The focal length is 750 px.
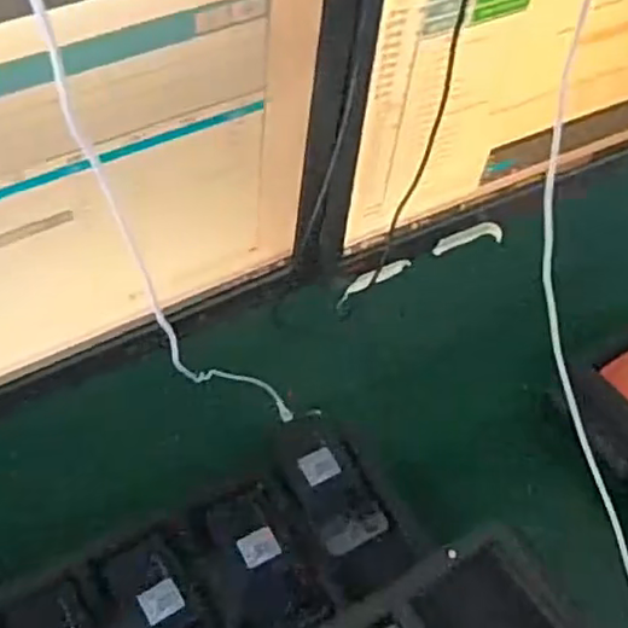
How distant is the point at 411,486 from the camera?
0.87 m

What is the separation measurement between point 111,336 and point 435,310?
1.701 ft

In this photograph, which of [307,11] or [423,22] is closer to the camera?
[307,11]

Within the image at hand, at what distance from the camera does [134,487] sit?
0.84m

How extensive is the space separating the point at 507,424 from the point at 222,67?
620 millimetres

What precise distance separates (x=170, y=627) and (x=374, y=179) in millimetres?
546

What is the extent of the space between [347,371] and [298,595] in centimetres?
26.9

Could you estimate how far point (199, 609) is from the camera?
78.6 centimetres

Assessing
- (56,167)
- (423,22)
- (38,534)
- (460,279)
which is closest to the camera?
(56,167)

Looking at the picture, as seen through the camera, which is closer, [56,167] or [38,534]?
[56,167]

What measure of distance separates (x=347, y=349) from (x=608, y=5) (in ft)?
1.73

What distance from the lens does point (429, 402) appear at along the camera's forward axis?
887 mm

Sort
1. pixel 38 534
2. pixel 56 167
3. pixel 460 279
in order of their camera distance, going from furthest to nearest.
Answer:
pixel 460 279 → pixel 38 534 → pixel 56 167

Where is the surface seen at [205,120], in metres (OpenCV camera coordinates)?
(-0.052, -0.093, 0.364)

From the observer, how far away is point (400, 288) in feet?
2.98

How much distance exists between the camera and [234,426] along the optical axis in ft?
2.95

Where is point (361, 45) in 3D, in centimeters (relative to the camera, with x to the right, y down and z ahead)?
(2.3, -13.2, 37.8)

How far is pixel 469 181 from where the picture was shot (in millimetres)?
535

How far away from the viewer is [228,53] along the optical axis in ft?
1.12

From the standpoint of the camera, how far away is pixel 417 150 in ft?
1.54

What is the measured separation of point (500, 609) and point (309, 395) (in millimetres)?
354

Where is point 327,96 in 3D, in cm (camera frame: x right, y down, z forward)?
(0.7, -11.4, 39.9)
